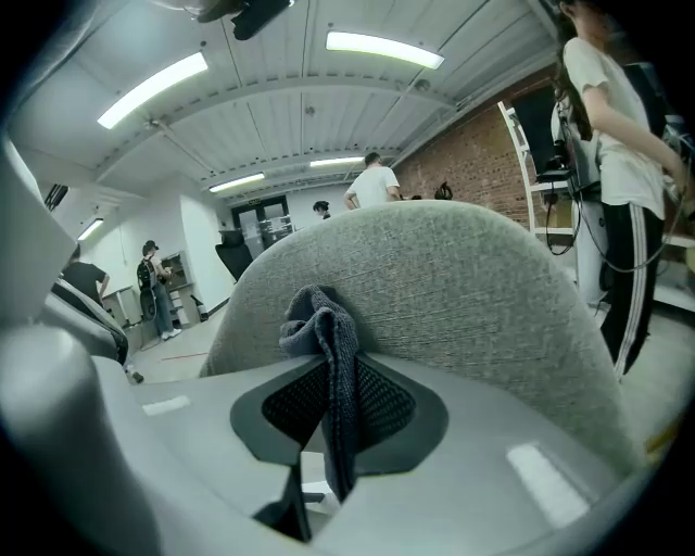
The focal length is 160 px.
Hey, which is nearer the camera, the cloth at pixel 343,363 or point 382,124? The cloth at pixel 343,363.
